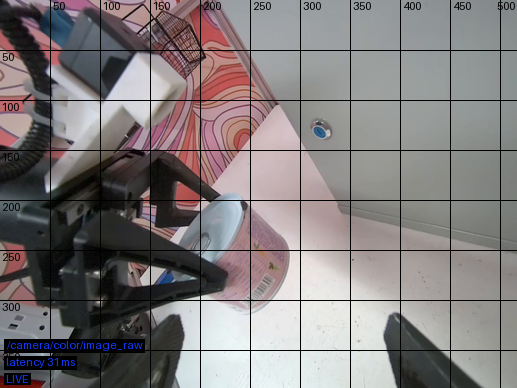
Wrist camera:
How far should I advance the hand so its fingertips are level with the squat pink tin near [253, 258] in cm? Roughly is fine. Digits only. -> 6
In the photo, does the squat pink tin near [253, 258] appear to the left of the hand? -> yes
